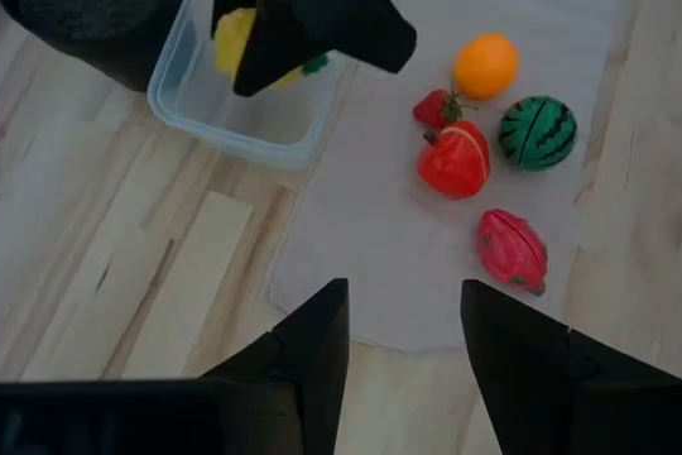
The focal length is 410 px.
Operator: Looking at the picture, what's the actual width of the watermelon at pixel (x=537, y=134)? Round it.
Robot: ~6 centimeters.
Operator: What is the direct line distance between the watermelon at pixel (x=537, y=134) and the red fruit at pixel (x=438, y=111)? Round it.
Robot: ~8 centimeters.
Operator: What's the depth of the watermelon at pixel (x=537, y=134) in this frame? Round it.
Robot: ~32 centimeters.
